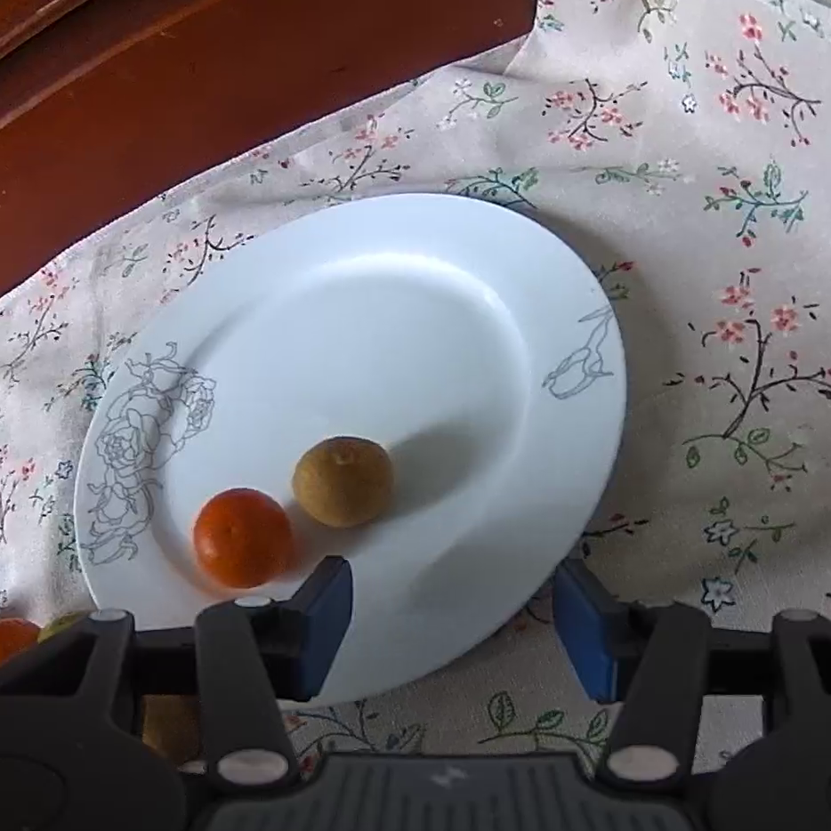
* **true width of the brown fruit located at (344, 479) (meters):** 0.030
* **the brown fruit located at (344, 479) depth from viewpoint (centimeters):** 18.3
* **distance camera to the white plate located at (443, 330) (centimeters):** 23.3
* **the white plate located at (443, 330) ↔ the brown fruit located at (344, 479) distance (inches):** 2.9
